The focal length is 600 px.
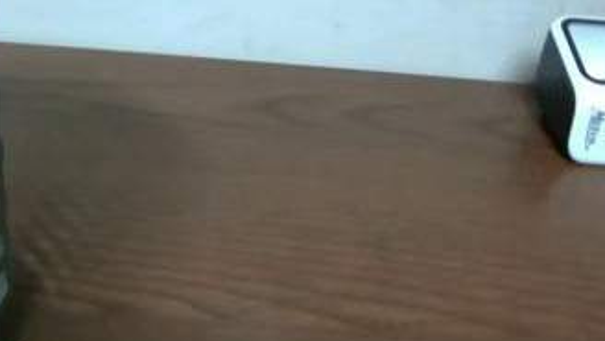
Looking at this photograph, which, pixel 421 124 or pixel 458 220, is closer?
pixel 458 220

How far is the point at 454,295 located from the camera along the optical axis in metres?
0.342

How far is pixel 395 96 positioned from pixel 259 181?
191 millimetres

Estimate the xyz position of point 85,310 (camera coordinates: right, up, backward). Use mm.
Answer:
(-112, -73, -312)

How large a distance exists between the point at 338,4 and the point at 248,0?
0.086 metres

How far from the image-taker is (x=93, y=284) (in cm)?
32.7

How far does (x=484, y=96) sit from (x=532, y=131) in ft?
0.223

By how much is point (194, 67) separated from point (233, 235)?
25.1cm

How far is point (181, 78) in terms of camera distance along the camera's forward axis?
1.808 feet

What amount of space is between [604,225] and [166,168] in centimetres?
30.9

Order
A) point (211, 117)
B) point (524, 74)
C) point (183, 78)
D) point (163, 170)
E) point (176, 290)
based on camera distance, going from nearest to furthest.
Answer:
point (176, 290) → point (163, 170) → point (211, 117) → point (183, 78) → point (524, 74)

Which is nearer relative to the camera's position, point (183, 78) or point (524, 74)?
point (183, 78)

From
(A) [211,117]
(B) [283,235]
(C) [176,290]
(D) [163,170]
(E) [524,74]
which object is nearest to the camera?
(C) [176,290]

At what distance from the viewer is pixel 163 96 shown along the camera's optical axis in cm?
51.7

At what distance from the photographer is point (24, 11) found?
1.873ft

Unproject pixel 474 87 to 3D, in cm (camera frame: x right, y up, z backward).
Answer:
(17.0, 8.2, -58.8)

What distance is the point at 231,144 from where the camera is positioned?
1.514 feet

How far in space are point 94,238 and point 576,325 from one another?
28.1 cm

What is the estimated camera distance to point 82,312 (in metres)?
0.310

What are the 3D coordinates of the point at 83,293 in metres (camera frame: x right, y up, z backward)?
(-0.117, -0.066, -0.322)

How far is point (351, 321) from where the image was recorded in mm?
319

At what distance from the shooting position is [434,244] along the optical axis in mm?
379

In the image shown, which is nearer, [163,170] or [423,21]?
[163,170]
